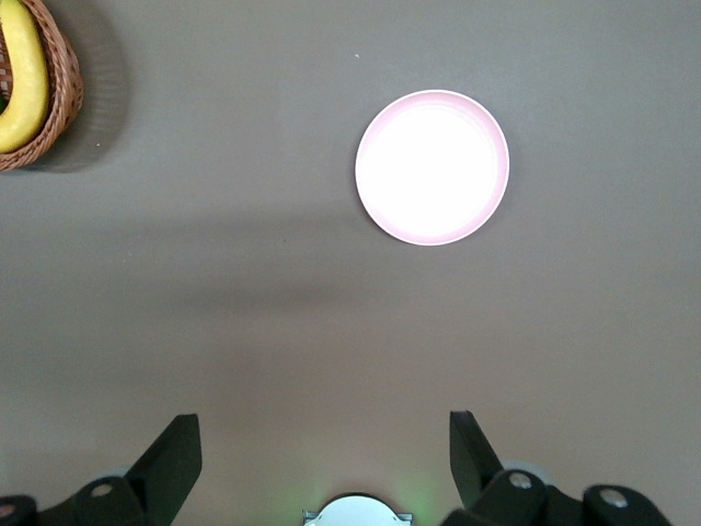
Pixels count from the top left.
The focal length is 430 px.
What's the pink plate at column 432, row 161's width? 197 mm
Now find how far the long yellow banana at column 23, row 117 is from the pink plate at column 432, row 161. 514 mm
